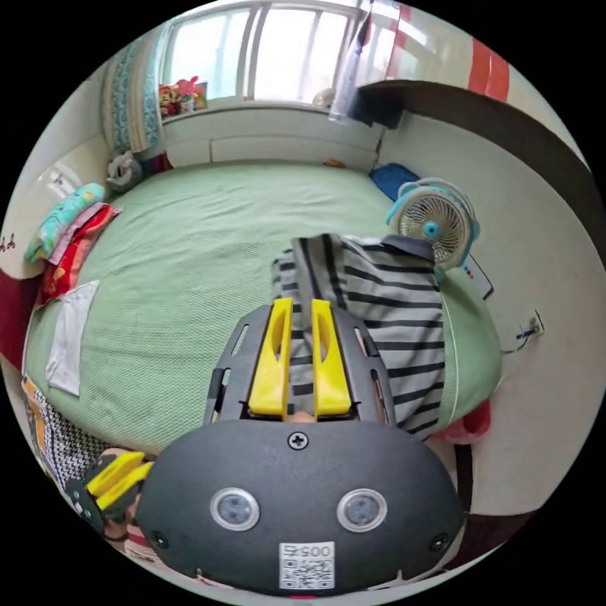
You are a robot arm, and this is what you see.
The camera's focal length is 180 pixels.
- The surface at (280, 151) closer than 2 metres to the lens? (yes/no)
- Yes
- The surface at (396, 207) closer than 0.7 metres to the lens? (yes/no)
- Yes
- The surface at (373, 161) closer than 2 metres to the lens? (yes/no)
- Yes
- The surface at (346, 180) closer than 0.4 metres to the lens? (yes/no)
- No
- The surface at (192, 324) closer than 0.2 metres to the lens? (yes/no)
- No
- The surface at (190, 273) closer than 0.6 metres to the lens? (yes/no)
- Yes
